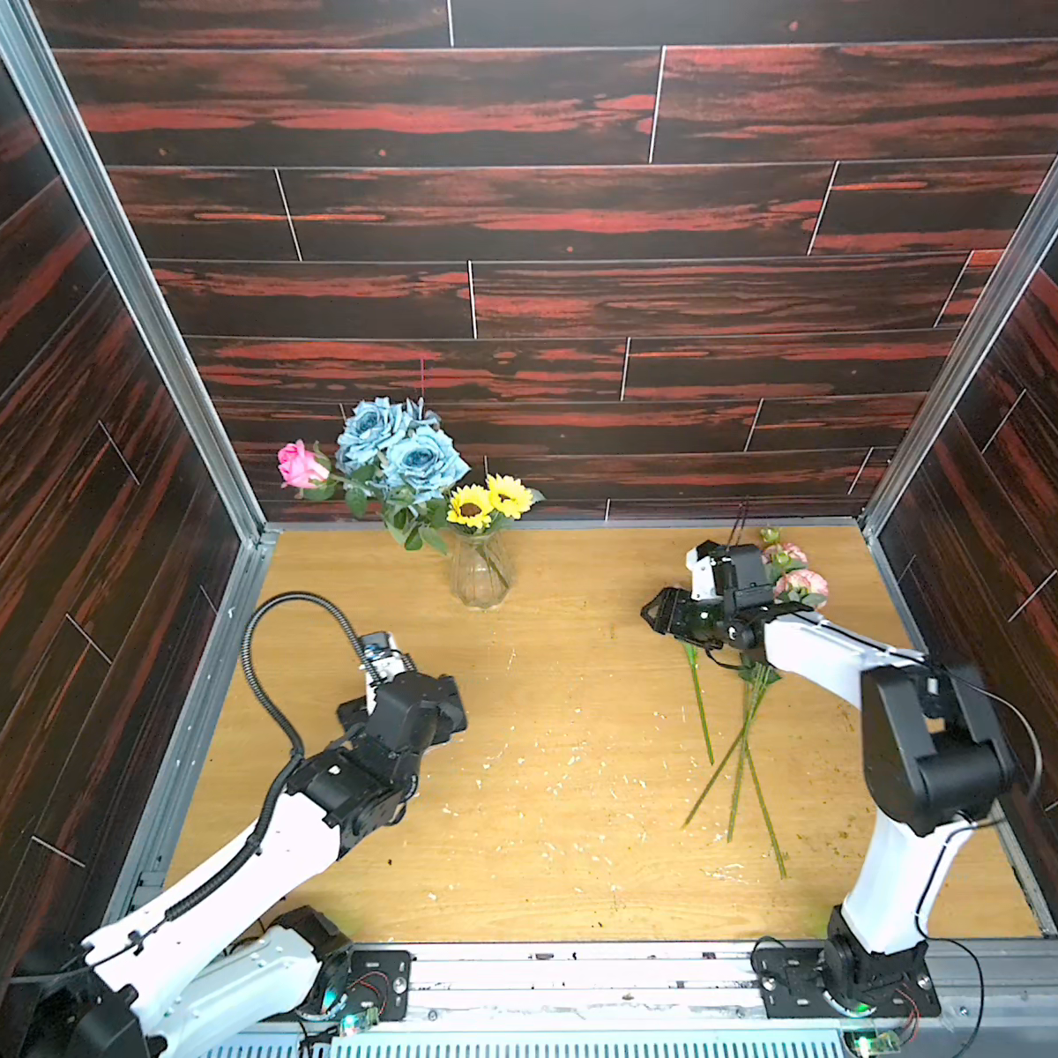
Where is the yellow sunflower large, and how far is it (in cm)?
(469, 505), 96.4 cm
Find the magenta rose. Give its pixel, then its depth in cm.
(300, 467), 74.4 cm
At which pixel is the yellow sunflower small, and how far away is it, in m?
(510, 495), 0.962 m
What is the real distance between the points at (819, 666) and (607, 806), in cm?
38.3
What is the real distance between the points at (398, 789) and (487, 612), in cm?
52.2
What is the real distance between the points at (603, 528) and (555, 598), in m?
0.20
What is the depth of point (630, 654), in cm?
105.1
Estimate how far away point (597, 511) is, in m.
1.23
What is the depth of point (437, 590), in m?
1.14
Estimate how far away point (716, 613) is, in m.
0.84
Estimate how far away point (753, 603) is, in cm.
78.9
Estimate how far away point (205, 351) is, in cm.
97.6
